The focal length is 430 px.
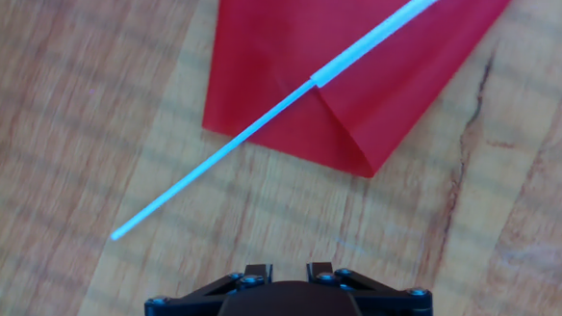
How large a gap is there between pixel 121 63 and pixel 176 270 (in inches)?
6.42

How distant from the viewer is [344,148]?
32.3 centimetres

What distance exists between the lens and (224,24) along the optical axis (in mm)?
321

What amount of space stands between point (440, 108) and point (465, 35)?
5.4 cm

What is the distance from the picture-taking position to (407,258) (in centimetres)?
32.7

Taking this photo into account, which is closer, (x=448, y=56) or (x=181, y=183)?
(x=448, y=56)

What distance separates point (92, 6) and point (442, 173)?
0.950 ft

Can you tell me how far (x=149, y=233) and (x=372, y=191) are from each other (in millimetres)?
174

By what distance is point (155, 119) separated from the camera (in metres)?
0.333

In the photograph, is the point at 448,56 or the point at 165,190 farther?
the point at 165,190

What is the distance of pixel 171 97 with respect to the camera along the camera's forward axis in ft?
1.087

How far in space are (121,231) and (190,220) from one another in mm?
53

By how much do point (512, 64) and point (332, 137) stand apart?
0.140m

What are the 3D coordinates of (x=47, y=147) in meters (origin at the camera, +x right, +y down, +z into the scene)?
(-0.180, -0.008, 0.341)

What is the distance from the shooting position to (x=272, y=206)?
1.087 ft

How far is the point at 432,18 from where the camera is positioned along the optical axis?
1.019 ft

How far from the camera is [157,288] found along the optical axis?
0.341 metres

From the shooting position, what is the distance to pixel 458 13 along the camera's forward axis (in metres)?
0.309

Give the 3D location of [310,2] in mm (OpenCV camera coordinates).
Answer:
(21, -113, 318)

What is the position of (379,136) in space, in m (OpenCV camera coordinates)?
(0.070, -0.015, 0.305)

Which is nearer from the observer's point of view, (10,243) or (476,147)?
(476,147)
